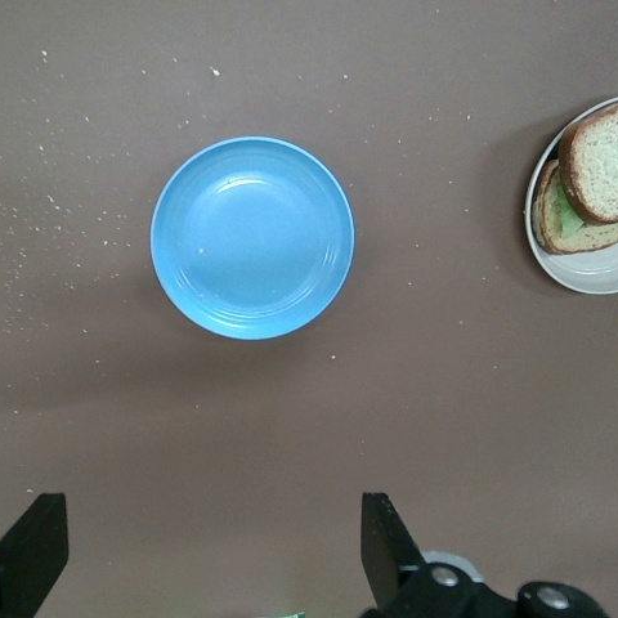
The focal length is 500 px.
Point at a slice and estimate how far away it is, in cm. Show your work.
Position in the image: (608, 148)
Endpoints: (607, 108), (607, 222)
Span in pixels = 222 − 108 = 114 px
Actual span ≈ 10.1 cm
Depth = focal length × actual span ÷ span in pixels = 500 × 10.1 ÷ 114 = 44.3 cm
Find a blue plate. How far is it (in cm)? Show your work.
Position in the image: (252, 232)
Endpoints: (207, 328), (297, 147)
Span in pixels = √((297 − 207)² + (328 − 147)²) = 202 px
Actual span ≈ 19.8 cm
Depth = focal length × actual span ÷ span in pixels = 500 × 19.8 ÷ 202 = 49.0 cm
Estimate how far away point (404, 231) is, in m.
0.521
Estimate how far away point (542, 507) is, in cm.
63.5
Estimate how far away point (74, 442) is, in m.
0.562
